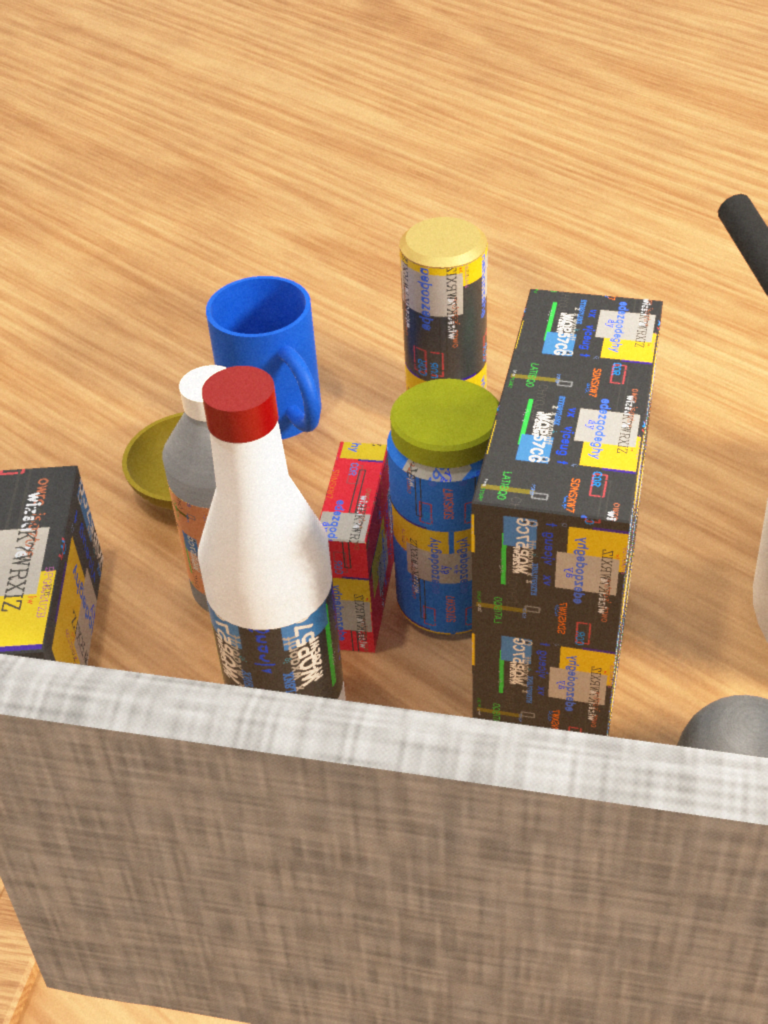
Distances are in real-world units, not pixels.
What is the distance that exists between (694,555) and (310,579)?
28.5 cm

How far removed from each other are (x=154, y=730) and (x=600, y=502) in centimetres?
23.4

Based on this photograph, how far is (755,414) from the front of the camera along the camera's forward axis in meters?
0.869

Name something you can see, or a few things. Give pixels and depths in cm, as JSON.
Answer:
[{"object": "bottle", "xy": [264, 551], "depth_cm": 57.8}, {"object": "can", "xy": [444, 301], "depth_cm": 79.6}]

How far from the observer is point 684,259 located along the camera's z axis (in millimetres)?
1003

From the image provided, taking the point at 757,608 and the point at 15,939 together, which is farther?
the point at 757,608

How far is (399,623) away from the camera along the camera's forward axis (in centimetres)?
75.3

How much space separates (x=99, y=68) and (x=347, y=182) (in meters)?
0.342

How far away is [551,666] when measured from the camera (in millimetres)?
590

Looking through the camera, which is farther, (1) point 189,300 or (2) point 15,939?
(1) point 189,300

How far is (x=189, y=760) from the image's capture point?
36.2 centimetres

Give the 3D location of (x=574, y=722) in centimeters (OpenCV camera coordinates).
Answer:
(8.8, 9.8, 61.4)

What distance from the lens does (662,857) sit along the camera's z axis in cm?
34.7

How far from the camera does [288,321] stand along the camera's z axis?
880 mm

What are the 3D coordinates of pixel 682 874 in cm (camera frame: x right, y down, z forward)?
(7.9, 9.6, 35.0)

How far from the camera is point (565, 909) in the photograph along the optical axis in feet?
1.221

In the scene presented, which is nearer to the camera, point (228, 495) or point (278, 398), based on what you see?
point (228, 495)

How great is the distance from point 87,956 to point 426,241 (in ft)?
1.578
